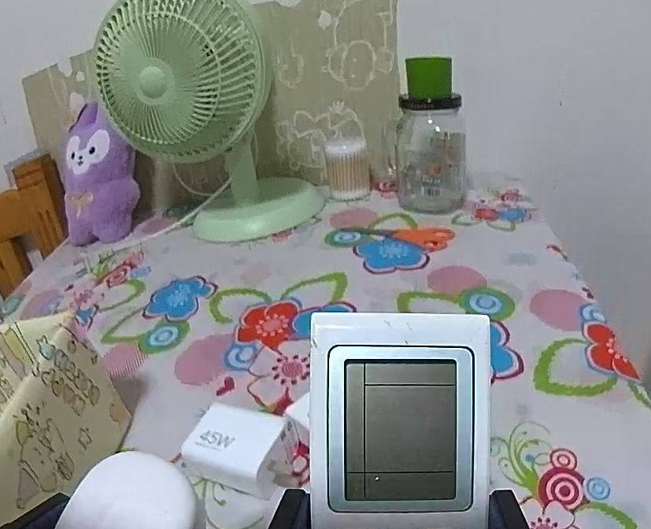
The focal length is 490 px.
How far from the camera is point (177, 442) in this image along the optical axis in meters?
0.302

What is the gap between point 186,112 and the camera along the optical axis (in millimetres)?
471

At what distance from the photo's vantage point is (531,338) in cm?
34.4

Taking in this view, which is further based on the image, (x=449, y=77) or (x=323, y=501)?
(x=449, y=77)

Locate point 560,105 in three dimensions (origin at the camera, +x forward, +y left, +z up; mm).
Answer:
(619, -320, 246)

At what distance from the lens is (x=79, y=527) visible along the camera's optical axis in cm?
11.2

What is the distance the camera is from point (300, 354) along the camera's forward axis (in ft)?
1.200

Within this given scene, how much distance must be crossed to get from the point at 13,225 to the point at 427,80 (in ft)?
2.337

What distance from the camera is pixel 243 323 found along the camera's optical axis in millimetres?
417

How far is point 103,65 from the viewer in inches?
18.23

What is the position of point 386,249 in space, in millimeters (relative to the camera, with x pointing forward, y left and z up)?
(499, -62, 16)

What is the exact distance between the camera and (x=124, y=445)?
30.6 cm

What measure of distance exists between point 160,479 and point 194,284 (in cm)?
38.5

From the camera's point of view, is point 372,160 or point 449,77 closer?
point 449,77

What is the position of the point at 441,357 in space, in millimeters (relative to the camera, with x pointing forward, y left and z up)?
(111, -27, -22)

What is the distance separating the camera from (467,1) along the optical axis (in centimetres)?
57.3

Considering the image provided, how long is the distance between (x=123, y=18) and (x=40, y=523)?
48.1 centimetres

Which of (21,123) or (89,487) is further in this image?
(21,123)

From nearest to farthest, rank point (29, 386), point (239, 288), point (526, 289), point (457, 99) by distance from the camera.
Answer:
1. point (29, 386)
2. point (526, 289)
3. point (239, 288)
4. point (457, 99)

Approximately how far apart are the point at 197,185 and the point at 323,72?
253 mm

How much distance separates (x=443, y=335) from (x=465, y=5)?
615mm

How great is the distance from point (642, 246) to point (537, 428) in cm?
60.0

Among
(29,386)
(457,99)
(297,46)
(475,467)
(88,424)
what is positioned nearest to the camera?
(475,467)
